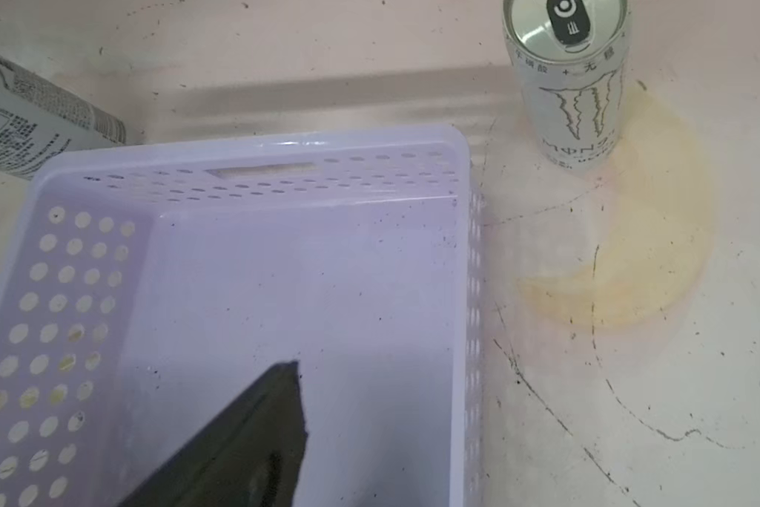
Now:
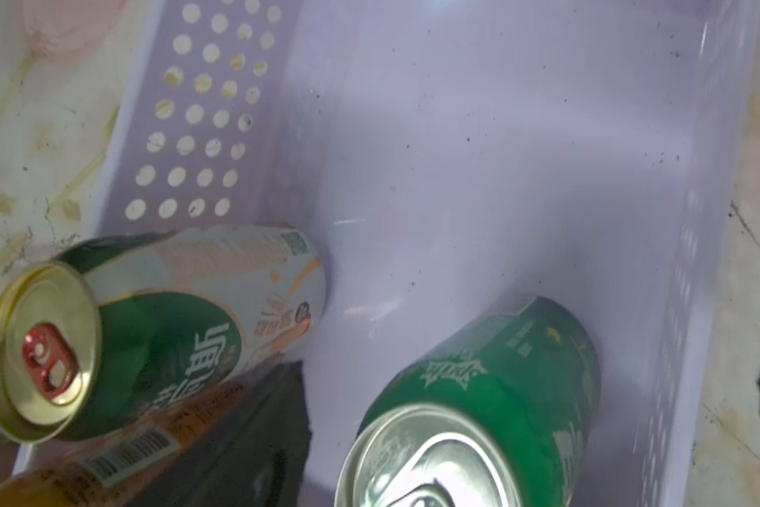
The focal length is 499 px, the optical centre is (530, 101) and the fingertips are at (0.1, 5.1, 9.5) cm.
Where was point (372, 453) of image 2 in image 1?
out of view
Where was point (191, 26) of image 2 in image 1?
[18, 345]
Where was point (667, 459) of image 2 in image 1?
out of view
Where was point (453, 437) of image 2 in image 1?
out of view
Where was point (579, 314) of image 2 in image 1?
out of view
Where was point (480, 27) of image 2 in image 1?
[299, 272]
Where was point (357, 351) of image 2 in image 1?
out of view
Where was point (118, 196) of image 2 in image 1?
out of view
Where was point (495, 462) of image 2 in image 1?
out of view
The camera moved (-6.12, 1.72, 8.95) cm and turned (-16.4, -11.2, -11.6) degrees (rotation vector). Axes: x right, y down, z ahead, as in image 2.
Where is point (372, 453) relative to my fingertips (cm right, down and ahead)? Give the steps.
Match in image 1: out of view, so can't triangulate
Estimated depth ≈ 13.8 cm
Right of the camera ≈ -4.4 cm
Down from the camera ≈ 9.1 cm
Offset = (right, down, depth) - fingertips = (-4.4, 9.1, 13.8) - (0.1, 5.1, 9.5) = (-4.5, 4.0, 4.3) cm
Between the fingers? no
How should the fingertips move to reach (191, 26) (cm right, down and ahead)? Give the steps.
Match in image 1: (18, 345)
Lens distortion: small, but non-square pixels can throw off triangulation
Estimated depth ≈ 24.1 cm
Right of the camera ≈ -16.4 cm
Down from the camera ≈ -3.4 cm
Offset = (right, down, depth) - fingertips = (-16.4, -3.4, 24.1) - (0.1, 5.1, 9.5) = (-16.5, -8.5, 14.6) cm
Between the fingers? no
